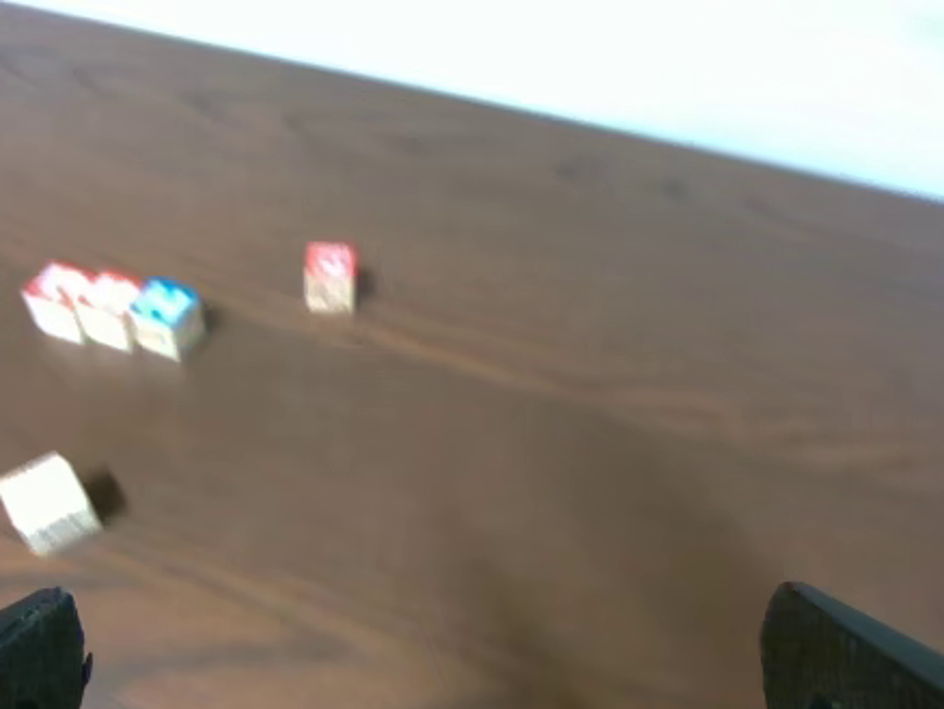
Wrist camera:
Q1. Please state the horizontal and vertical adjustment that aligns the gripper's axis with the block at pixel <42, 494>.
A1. Left 17.4 centimetres, down 11.1 centimetres

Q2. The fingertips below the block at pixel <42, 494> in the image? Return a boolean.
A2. True

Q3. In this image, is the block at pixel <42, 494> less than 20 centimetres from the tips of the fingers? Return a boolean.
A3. False

